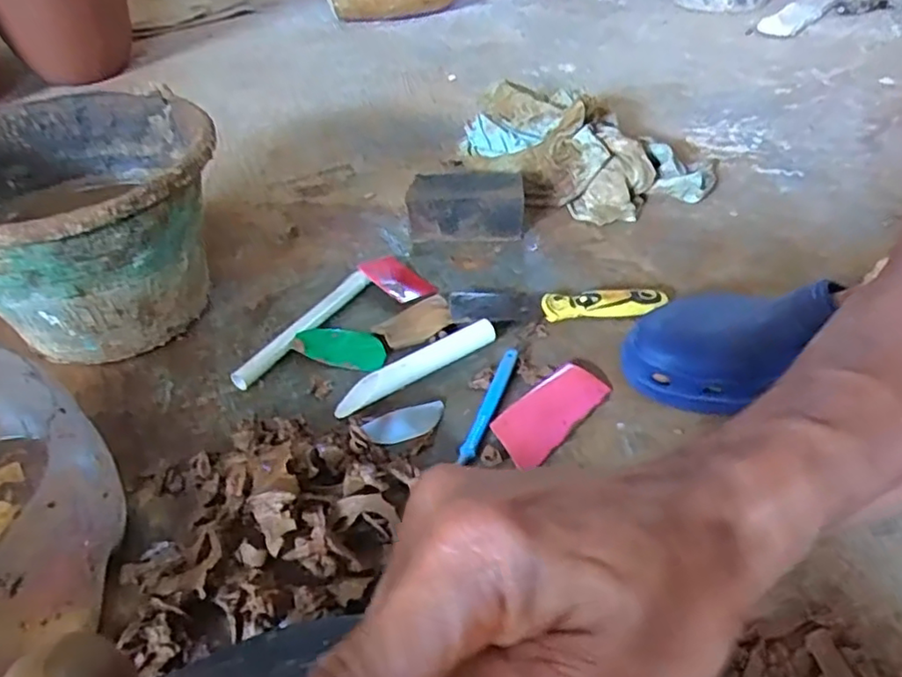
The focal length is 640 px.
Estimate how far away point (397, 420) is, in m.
0.483
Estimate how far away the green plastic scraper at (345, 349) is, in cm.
56.4
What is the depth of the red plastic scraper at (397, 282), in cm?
62.7
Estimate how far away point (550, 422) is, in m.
0.491
